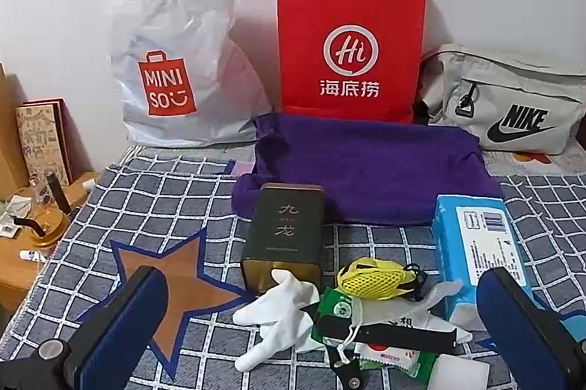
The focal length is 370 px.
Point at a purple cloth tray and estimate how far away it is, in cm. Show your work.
Pixel: (366, 168)
Edge pixels: (253, 166), (493, 177)
Size in the image = sqrt((493 - 253)^2 + (177 - 166)^2) = 240 px
Physical size ≈ 35.0 cm
Distance from the camera = focal length * physical size / size in the image = 370 * 35.0 / 240 = 54.0 cm
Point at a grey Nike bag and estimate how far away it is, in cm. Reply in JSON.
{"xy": [507, 102], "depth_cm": 57.9}
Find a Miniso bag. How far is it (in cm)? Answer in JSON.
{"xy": [176, 54], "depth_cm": 47.4}
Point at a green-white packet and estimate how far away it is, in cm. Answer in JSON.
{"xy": [390, 357], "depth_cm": 29.0}
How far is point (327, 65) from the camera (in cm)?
57.7
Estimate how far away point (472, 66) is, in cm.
57.7
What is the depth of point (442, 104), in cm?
62.5
